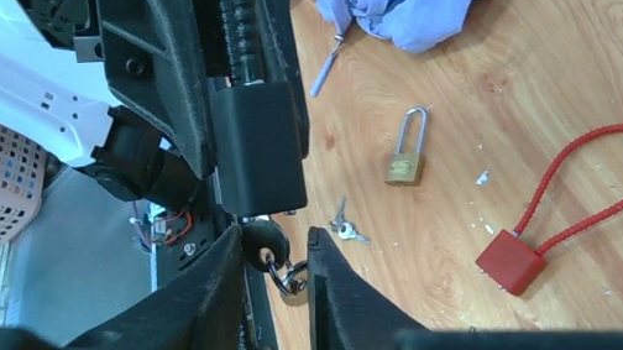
Question: What is the lateral distance, with direction, from the gripper tips to the brass padlock at (404, 165)?
[a] 9.3 cm right
[b] 9.3 cm left
Answer: a

Question: Going 10 cm along the direction the fingers point: short of the brass padlock at (404, 165) still?
[a] No
[b] Yes
Answer: b

